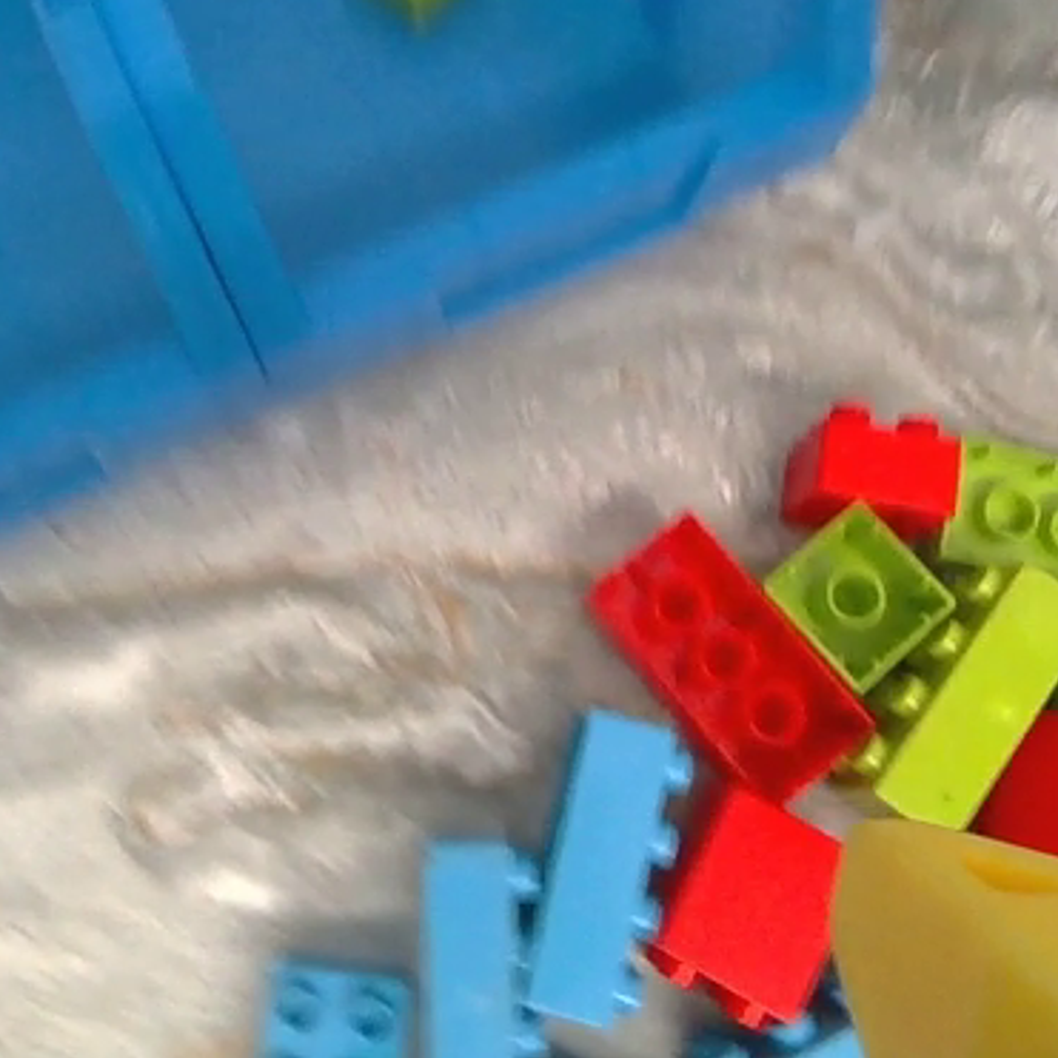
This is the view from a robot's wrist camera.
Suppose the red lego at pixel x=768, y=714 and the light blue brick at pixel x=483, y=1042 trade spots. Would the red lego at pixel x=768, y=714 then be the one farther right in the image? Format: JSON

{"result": "no"}

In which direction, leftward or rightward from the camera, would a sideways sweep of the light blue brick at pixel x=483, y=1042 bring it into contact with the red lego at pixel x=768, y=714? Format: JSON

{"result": "rightward"}

